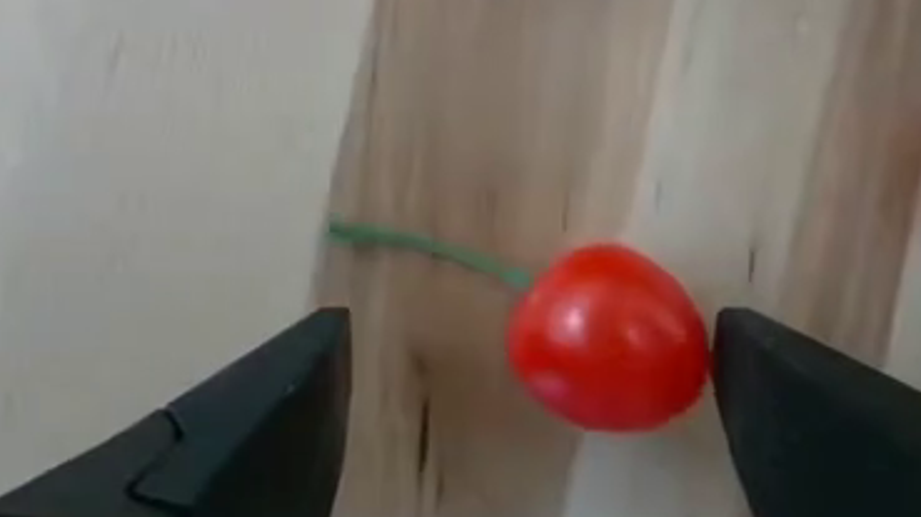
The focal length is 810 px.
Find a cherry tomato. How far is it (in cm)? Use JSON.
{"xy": [610, 355], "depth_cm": 10.2}
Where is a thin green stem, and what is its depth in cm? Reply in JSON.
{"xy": [360, 236], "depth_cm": 11.6}
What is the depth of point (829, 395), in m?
0.080
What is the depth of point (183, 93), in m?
0.115
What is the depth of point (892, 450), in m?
0.070
